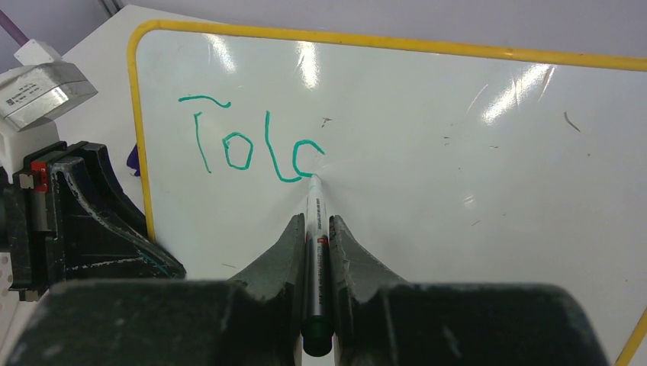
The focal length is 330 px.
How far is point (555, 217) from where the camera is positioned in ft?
0.650

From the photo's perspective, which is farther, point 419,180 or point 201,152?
point 201,152

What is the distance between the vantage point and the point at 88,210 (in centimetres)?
22.4

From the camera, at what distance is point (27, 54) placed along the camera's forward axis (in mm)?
195

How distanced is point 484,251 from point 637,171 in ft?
0.300

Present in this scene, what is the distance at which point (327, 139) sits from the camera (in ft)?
0.690

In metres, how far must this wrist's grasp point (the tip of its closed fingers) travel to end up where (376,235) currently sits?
0.088

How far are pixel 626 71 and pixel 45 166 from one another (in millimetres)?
336

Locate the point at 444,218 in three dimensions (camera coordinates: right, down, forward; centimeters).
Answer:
(7.9, 2.2, 21.3)

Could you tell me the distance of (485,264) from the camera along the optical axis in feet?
0.708

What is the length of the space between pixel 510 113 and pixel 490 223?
69 mm

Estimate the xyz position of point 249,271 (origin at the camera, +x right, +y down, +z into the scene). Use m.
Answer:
(-0.019, 0.023, 0.085)

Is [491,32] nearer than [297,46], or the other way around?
[297,46]

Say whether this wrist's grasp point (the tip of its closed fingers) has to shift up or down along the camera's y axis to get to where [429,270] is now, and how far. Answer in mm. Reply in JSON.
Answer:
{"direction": "down", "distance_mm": 42}

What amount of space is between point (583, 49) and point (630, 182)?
1.279ft

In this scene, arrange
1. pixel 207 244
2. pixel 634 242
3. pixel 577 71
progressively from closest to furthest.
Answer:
pixel 577 71
pixel 634 242
pixel 207 244

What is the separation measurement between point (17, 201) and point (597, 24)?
0.642 metres

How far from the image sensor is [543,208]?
0.650 ft

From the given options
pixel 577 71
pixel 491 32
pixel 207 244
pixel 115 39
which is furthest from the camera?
pixel 115 39

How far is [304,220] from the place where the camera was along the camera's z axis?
0.136 meters

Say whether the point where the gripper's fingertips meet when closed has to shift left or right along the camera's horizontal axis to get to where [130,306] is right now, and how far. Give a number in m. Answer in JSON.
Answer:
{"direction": "left", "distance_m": 0.018}

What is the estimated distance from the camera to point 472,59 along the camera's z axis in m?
0.180

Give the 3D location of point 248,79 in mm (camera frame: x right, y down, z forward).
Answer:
(-46, -66, 207)

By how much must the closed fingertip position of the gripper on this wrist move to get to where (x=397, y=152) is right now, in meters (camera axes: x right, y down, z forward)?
(0.048, -0.036, 0.056)

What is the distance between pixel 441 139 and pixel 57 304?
19.5cm

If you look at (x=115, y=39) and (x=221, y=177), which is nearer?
(x=221, y=177)

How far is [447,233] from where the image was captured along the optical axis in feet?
0.707
